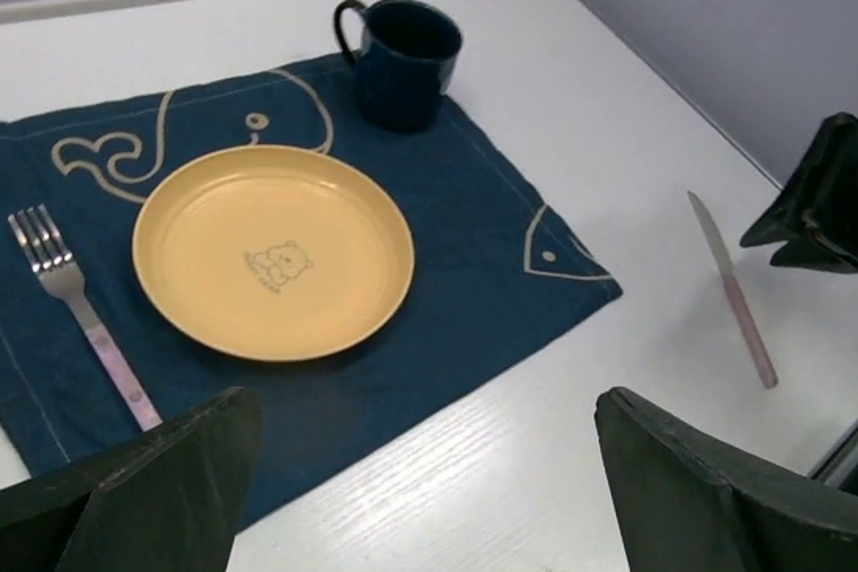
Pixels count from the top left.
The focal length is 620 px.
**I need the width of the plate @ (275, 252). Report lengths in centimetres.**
19.8

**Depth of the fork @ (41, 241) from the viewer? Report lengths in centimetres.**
42.4

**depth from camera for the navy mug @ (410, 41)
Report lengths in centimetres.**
57.5

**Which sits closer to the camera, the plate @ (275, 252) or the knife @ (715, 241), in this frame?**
plate

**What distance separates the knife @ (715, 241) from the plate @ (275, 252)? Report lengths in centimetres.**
43.9

